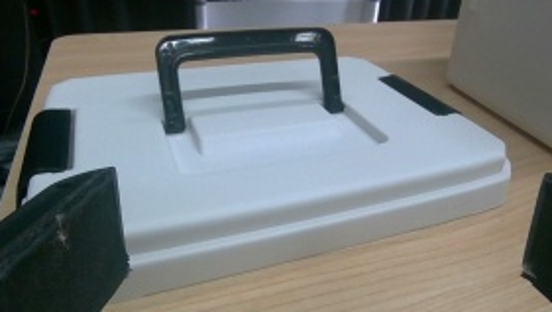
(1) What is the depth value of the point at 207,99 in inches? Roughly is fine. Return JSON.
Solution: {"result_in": 10}
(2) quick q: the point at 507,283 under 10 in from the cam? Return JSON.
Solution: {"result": true}
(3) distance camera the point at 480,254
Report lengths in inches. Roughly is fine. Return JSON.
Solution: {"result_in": 8}
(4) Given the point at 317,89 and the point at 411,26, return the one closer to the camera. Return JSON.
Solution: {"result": "point at 317,89"}
